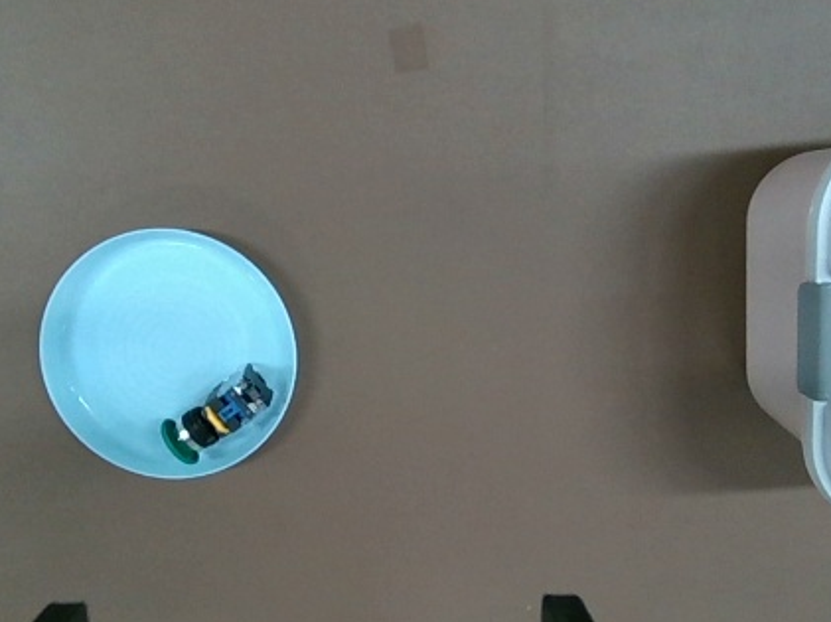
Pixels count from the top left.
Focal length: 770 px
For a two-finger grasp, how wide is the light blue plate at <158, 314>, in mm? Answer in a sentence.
To fit around the light blue plate at <158, 314>, the fingers should spread 181 mm.
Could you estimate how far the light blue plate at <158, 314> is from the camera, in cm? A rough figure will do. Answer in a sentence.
The camera is separated from the light blue plate at <158, 314> by 56 cm.
